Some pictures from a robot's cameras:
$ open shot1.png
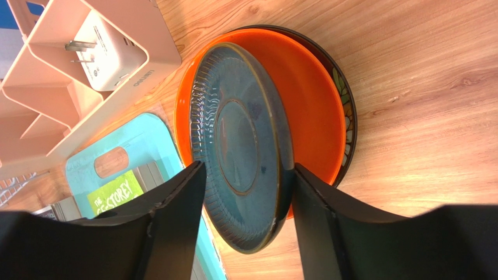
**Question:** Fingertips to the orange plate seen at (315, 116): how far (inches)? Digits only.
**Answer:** 2.1

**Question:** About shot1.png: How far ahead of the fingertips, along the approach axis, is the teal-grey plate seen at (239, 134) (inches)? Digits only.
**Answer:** 0.7

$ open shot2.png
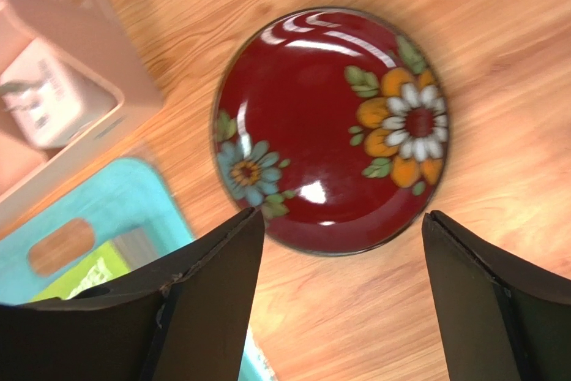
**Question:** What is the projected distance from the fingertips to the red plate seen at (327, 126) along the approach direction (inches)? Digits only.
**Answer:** 4.2

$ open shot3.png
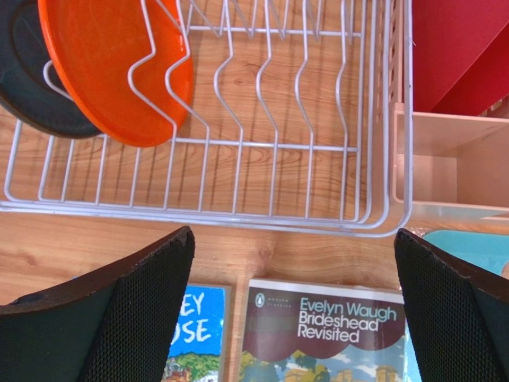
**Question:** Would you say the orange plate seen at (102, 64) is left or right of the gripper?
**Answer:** left

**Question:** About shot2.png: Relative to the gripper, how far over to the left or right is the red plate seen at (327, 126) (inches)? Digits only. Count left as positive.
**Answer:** +0.3

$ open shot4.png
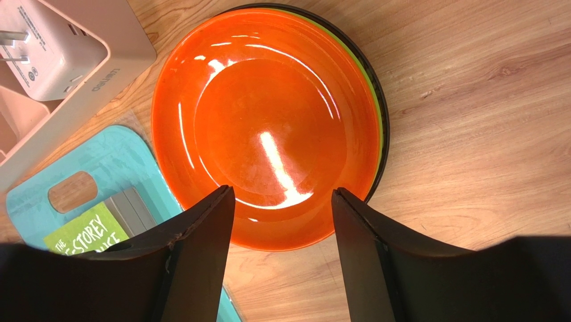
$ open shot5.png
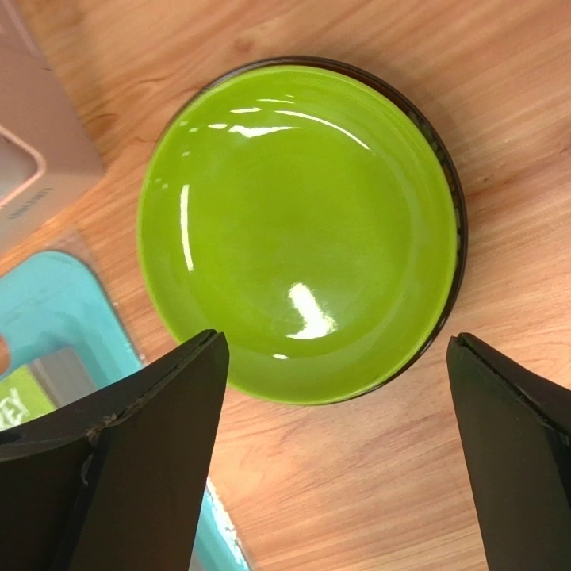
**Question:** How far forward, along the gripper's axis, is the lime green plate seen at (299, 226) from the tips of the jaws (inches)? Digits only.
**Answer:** 3.6

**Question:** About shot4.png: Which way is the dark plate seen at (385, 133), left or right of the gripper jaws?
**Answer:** right

